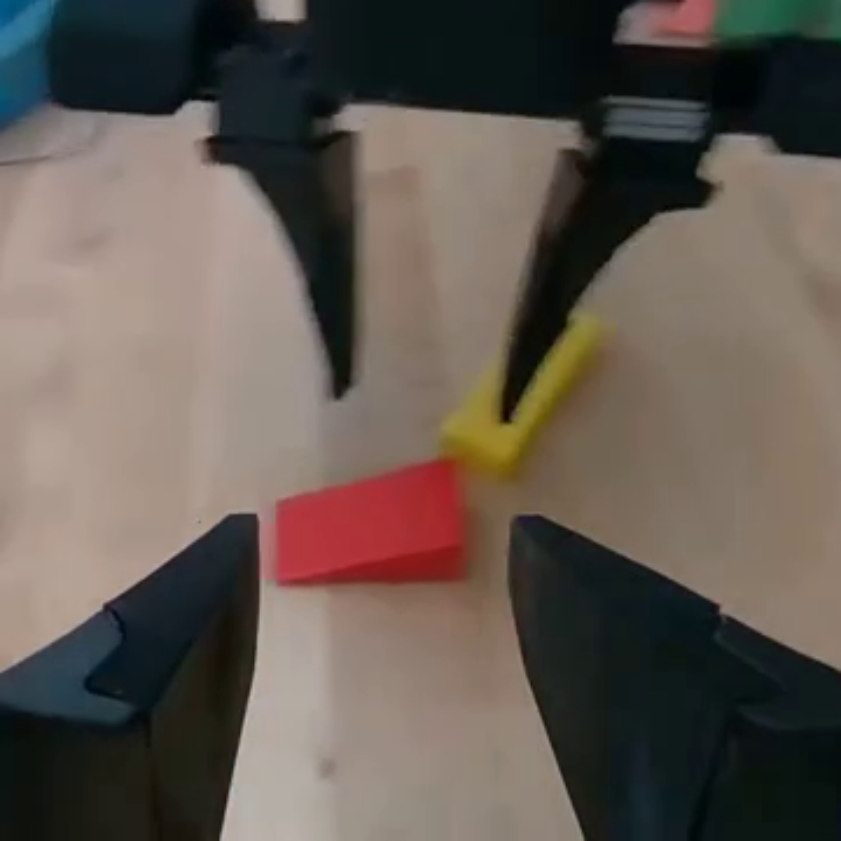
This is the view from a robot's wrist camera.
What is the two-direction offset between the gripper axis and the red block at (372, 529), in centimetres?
0.5 centimetres to the right, then 5.1 centimetres down.

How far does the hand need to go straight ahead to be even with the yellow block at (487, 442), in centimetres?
~13.3 centimetres.

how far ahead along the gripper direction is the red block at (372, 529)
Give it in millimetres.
~108 millimetres.

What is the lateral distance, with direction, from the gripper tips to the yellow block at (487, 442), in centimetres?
4.3 centimetres to the right.

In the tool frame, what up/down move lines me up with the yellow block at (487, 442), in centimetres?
3.2 centimetres down.

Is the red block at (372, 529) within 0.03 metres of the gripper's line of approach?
No.

